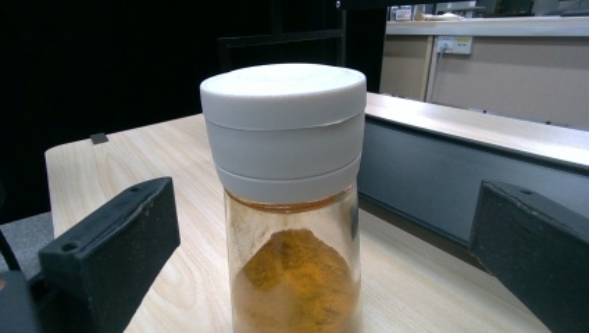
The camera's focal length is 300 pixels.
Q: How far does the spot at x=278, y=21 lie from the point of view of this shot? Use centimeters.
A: Around 38.5 centimeters.
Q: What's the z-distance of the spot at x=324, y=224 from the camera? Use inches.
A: Around 4.2 inches.
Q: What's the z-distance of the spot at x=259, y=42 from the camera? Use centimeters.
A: Around 38.1 centimeters.
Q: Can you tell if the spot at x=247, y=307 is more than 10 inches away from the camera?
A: No.
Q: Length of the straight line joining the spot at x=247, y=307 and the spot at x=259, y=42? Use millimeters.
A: Around 335 millimeters.
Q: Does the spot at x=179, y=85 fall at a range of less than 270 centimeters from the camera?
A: Yes.
